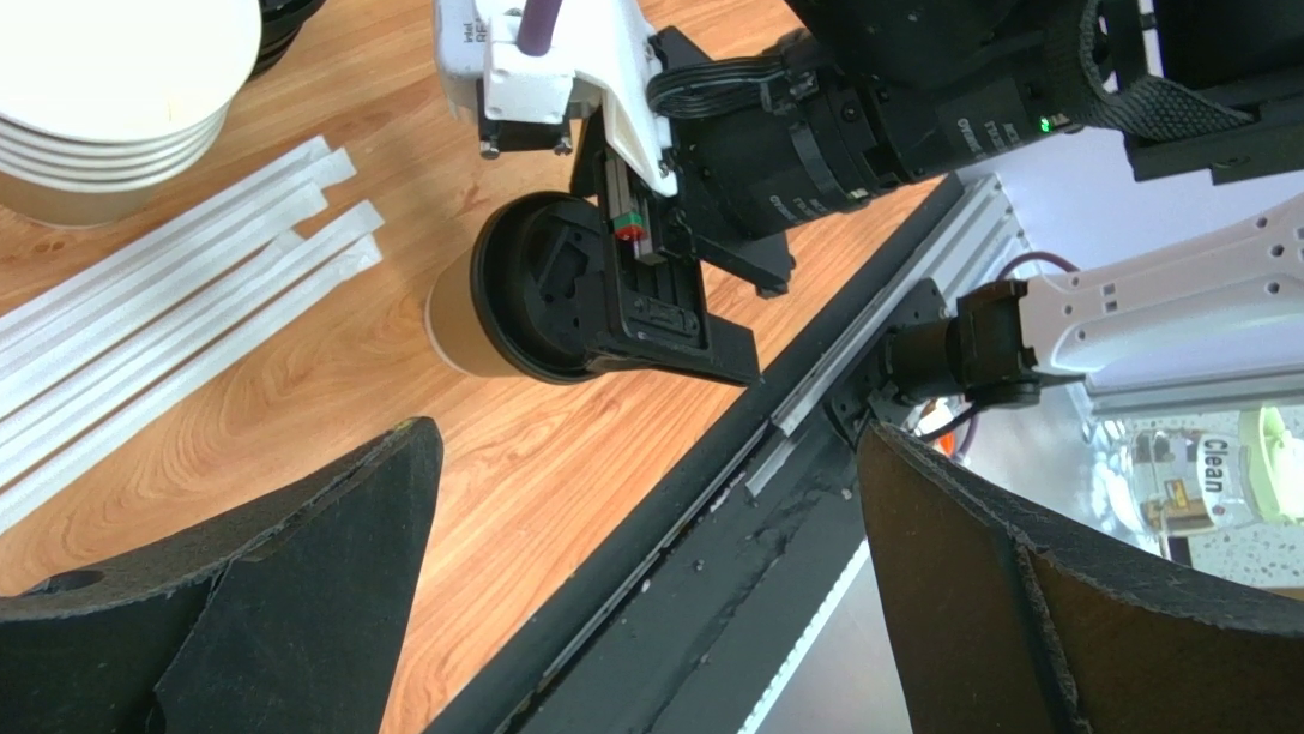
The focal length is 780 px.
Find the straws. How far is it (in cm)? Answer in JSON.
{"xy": [110, 353], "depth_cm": 31.9}
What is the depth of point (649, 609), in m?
0.464
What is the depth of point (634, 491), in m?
0.474
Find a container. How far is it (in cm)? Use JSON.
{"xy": [1215, 470], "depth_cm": 79.6}
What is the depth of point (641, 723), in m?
0.445
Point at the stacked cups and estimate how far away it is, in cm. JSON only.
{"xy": [54, 38], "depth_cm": 20.5}
